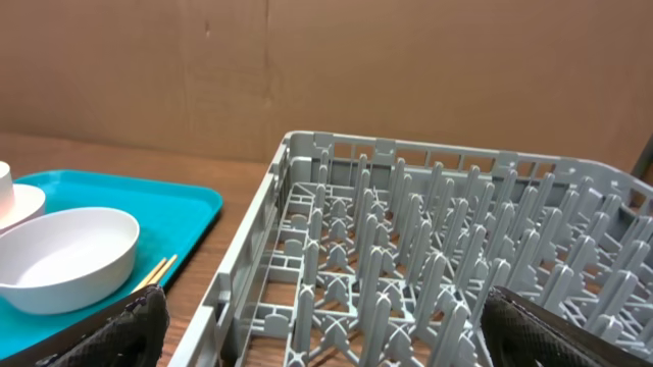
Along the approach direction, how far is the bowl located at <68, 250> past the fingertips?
212 mm along the approach axis.

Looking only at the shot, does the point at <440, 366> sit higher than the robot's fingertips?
No.

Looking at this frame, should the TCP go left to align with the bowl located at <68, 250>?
Yes.

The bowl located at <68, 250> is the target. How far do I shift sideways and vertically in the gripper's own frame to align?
The gripper should go 271 mm left and 139 mm down.

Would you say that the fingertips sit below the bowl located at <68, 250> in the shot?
Yes.

